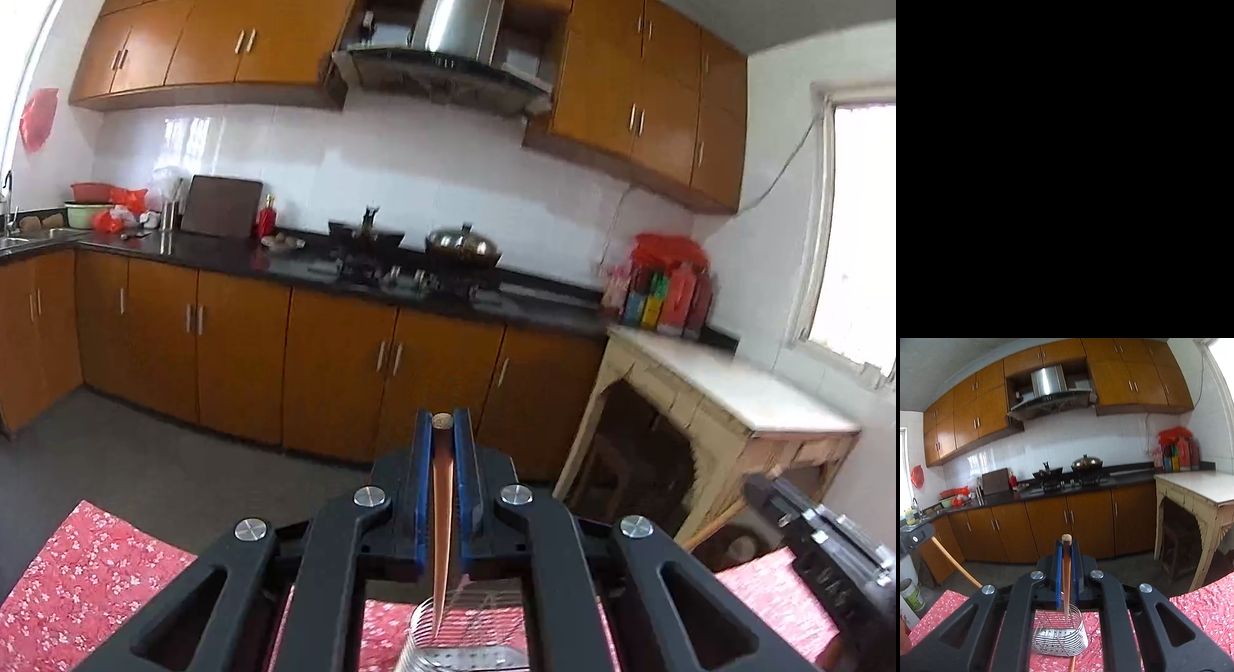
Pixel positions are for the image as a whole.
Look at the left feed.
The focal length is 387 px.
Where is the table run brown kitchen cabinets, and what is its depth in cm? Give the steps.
Pixel: (334, 368)
Edge pixels: (283, 368), (386, 384)
Span in pixels = √((386 - 283)² + (384 - 368)²) = 104 px
True span ≈ 37.0 cm
Distance = focal length · true span / span in pixels = 387 · 37.0 / 104 = 137.7 cm
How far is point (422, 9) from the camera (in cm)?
118.7
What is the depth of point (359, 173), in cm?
163.8
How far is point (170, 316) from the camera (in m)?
1.178
